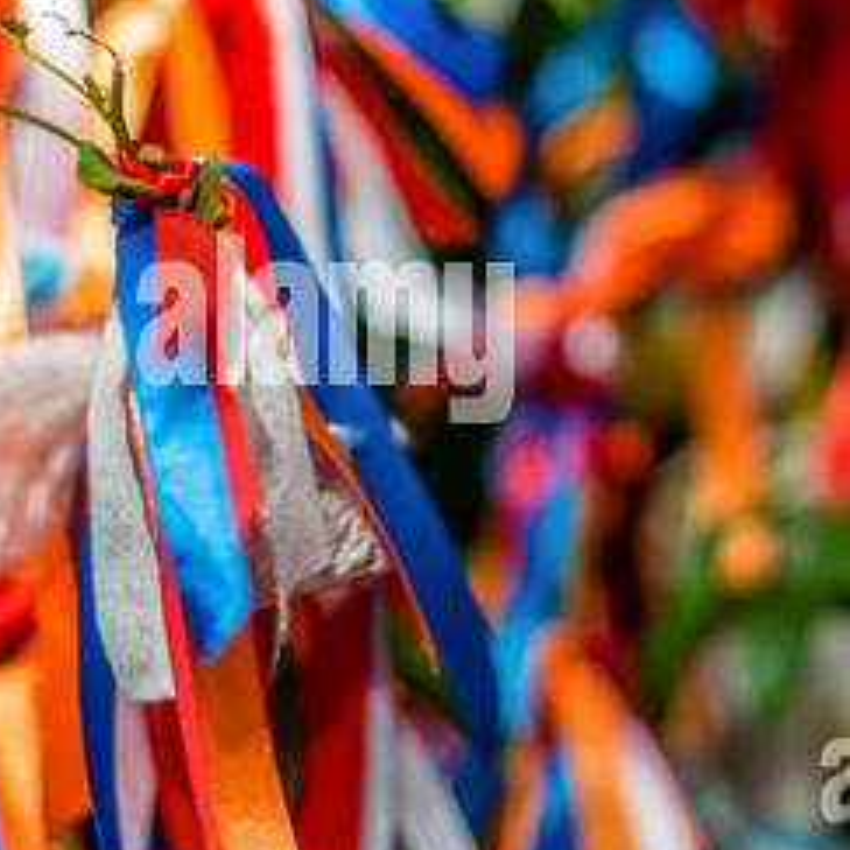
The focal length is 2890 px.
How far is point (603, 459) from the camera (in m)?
1.254
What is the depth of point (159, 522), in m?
0.887
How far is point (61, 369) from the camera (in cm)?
94.9
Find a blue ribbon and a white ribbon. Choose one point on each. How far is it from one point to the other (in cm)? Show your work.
Blue ribbon: pixel (386, 470), depth ≈ 93.0 cm
White ribbon: pixel (124, 536), depth ≈ 88.7 cm
Difference in the image plane ≈ 8.4 cm
Depth difference = 93.0 − 88.7 = 4.3 cm
Total distance = √(difference in the image plane² + depth difference²) = √(8.4² + 4.3²) = 9.4 cm
